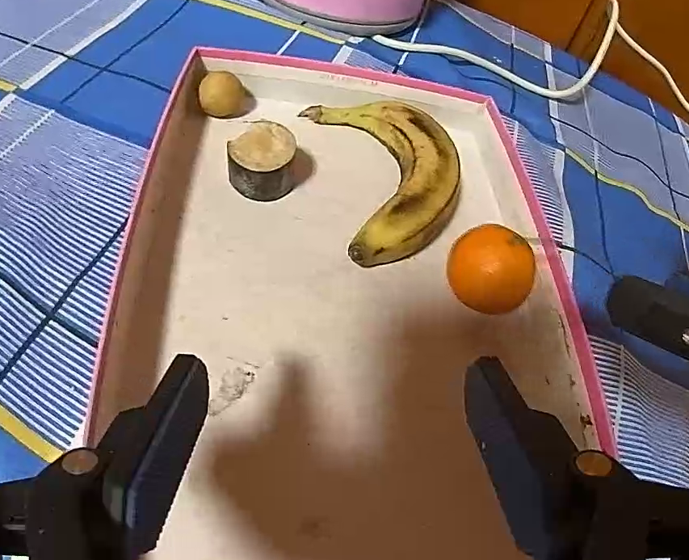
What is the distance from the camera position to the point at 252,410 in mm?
176

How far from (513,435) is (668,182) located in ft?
1.290

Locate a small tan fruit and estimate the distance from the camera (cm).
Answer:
[220,92], 24.6 cm

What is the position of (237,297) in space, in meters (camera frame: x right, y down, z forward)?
(-0.044, 0.008, 0.201)

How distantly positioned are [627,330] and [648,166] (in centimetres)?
29.3

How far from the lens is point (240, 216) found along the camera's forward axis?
0.738ft

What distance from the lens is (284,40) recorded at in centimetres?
31.6

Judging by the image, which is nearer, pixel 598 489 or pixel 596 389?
pixel 598 489

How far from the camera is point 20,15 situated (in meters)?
0.288

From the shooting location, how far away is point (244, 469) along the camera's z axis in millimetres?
164

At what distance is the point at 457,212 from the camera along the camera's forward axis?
0.859 feet

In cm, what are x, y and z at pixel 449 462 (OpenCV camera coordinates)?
(4.1, 7.2, 18.3)

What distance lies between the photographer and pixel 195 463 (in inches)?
6.31

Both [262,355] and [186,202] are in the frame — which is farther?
[186,202]

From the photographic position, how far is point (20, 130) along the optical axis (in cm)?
22.7

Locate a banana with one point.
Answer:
(412, 181)

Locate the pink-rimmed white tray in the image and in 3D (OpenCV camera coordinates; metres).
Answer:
(307,364), at (-0.014, 0.033, 0.193)

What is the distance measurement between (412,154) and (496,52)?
0.223 metres

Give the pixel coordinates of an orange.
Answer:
(490, 268)

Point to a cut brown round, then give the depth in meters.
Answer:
(262, 161), 0.218 meters

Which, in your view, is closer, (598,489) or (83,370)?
(598,489)

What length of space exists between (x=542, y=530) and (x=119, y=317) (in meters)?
0.145
